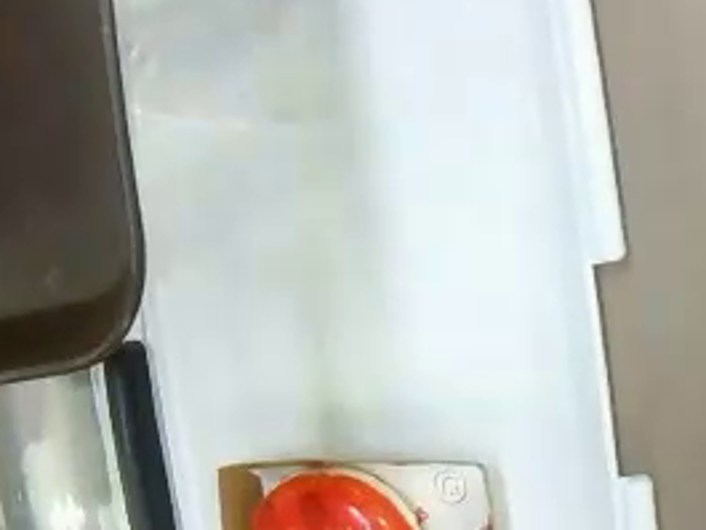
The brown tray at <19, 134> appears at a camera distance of 29.0 cm.
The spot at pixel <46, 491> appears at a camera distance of 55.4 cm.
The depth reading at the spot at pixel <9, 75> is 29.1 cm.
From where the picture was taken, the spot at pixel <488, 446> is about 45.5 cm away.
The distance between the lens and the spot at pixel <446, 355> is 46.2 cm.
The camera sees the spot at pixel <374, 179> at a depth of 47.1 cm.
